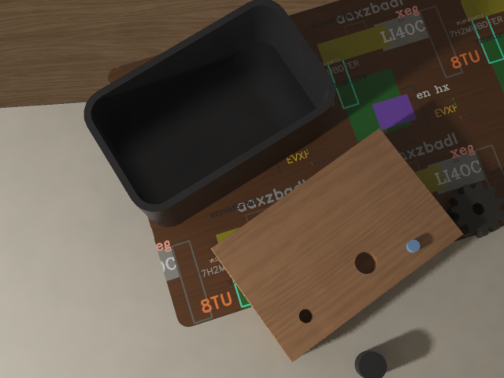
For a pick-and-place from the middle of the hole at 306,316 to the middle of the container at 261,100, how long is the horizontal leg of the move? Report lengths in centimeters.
22.4 centimetres
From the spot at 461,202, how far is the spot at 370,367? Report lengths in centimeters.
19.6 centimetres
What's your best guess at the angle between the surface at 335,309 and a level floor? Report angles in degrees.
0°
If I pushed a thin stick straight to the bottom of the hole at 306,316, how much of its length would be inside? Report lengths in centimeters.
1.8 centimetres
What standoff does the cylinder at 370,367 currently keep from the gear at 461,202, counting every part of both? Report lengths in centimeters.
15.6 centimetres
